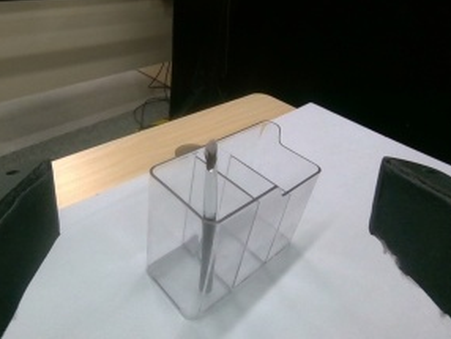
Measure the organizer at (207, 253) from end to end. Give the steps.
Actual size ≈ 14.9 cm
Opposite edges: (146, 267), (289, 150)
Size in pixels = √((289 - 146)² + (267 - 150)²) = 185 px
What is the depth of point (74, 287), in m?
0.26
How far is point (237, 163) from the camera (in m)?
0.27
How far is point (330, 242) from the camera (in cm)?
31.9
